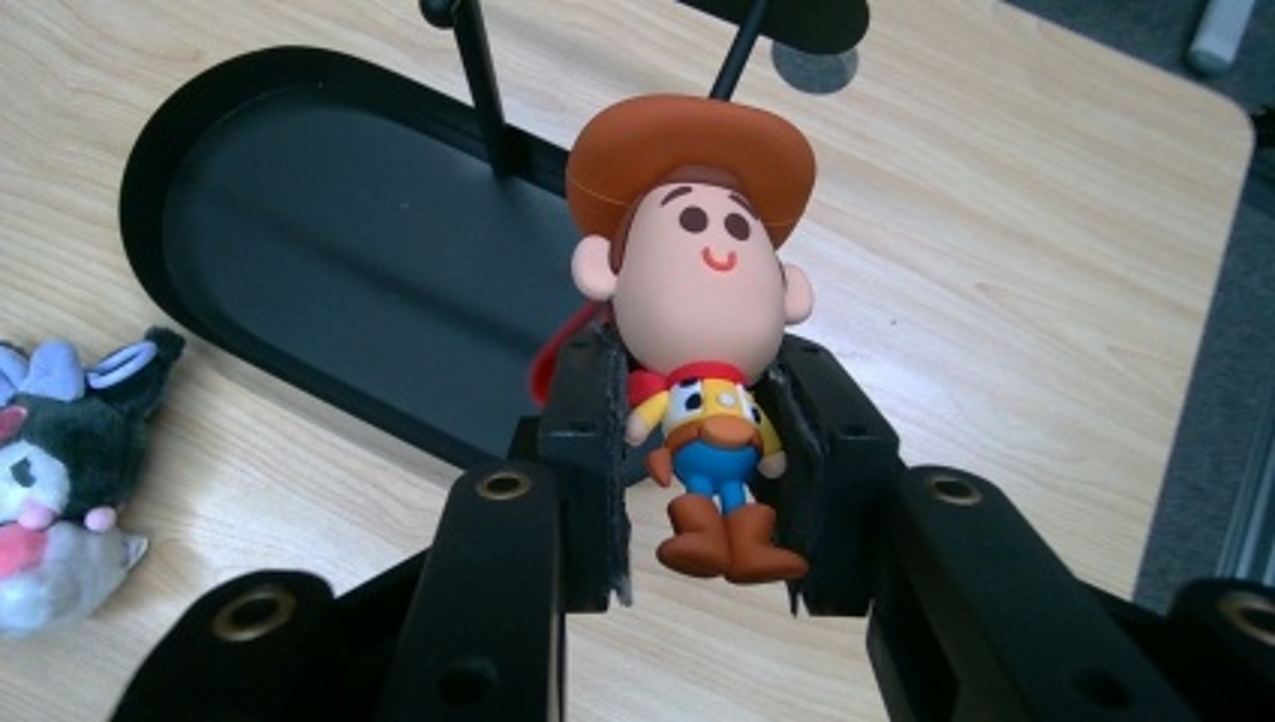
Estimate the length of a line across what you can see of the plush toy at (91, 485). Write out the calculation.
Real span ≈ 9.9 cm
Opposite edges: (91, 368), (91, 609)
Span in the image = 609 - 368 = 241 px
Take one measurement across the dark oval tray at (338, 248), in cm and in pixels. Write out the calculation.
Real span ≈ 15.8 cm
Opposite edges: (284, 379), (429, 88)
Span in the image = √((429 - 284)² + (379 - 88)²) = 325 px
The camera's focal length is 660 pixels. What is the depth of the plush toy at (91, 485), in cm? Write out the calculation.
Depth = focal length × real span / span in the image = 660 × 9.9 / 241 = 27.1 cm
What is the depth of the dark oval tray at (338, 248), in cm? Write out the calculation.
Depth = focal length × real span / span in the image = 660 × 15.8 / 325 = 32.1 cm
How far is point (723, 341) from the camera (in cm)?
9.3
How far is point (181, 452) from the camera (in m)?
0.304
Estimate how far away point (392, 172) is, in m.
0.333
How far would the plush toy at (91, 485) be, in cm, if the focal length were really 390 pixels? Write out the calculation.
Depth = focal length × real span / span in the image = 390 × 9.9 / 241 = 16.0 cm
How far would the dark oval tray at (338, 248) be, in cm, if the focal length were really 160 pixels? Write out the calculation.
Depth = focal length × real span / span in the image = 160 × 15.8 / 325 = 7.8 cm
